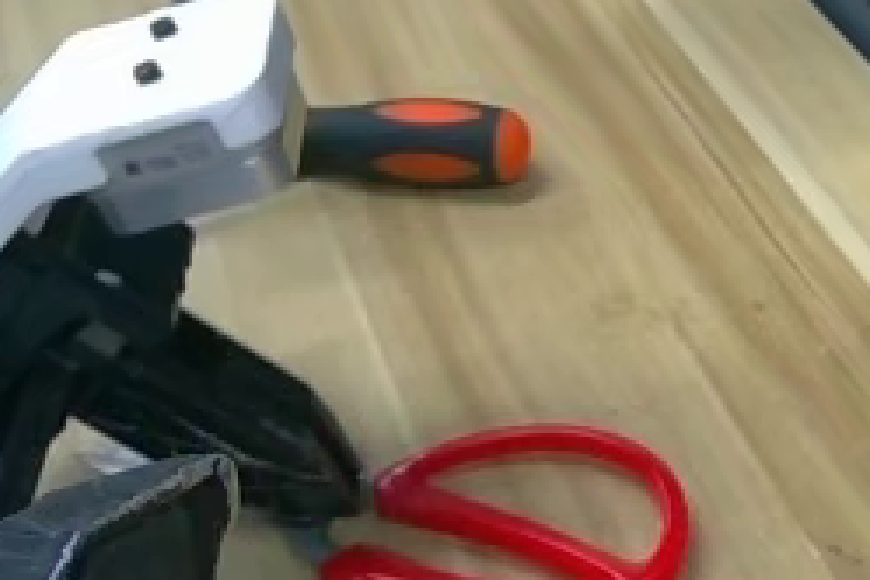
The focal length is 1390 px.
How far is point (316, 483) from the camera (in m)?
0.332
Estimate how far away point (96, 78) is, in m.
0.276
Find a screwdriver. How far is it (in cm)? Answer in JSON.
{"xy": [393, 141], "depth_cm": 41.8}
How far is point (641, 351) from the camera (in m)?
0.369
